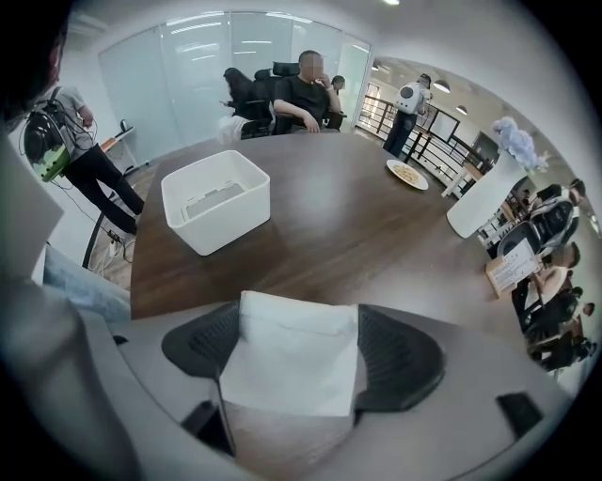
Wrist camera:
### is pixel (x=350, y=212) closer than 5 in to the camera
no

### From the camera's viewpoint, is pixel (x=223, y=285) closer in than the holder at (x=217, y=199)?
yes

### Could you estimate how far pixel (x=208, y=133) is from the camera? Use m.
2.18 m

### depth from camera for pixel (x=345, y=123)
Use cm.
320 cm

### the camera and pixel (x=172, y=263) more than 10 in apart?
no

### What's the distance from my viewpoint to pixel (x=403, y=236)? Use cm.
23 cm

